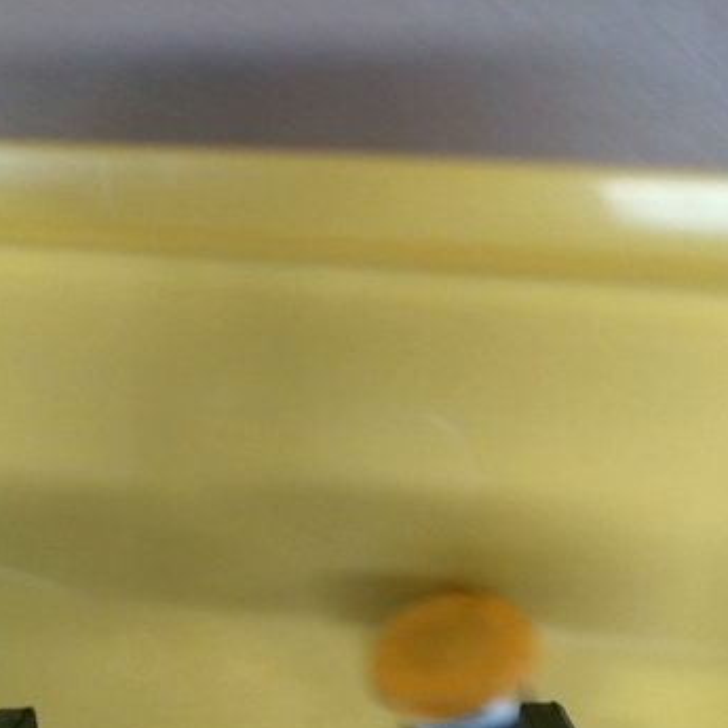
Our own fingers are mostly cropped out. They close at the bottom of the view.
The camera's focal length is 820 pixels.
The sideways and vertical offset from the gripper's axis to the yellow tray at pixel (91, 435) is 5 cm to the left and 5 cm up.
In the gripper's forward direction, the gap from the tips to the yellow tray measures 4 cm.
